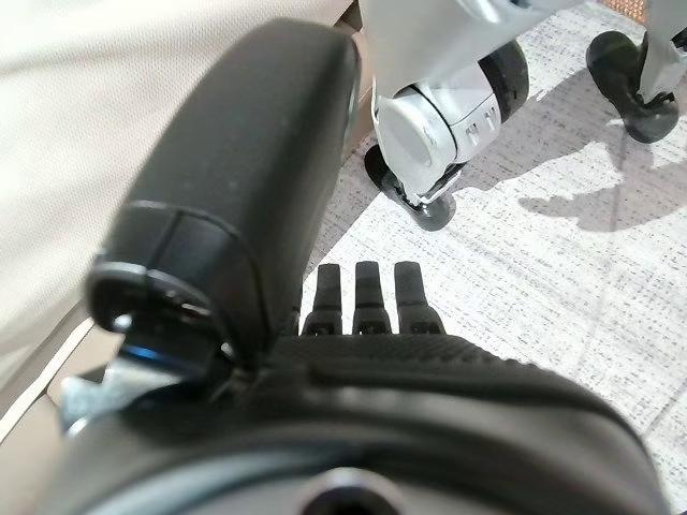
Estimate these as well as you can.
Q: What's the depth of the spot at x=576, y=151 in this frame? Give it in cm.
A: 52.3
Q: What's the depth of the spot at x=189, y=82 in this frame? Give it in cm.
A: 38.6
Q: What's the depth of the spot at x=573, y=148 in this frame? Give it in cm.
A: 52.5
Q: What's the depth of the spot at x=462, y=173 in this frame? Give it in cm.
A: 56.7
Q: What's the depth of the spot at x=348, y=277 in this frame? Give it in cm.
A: 60.1
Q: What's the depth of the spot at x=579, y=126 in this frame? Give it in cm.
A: 52.8
